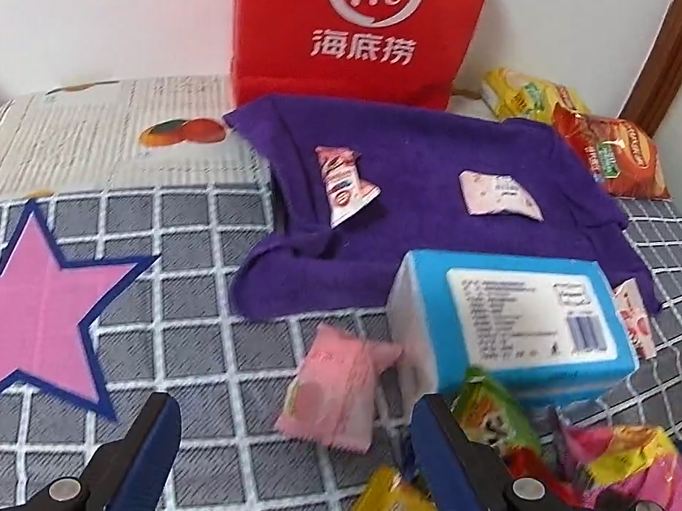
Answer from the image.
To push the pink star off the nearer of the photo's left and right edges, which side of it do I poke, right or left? right
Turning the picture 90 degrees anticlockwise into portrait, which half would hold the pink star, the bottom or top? bottom
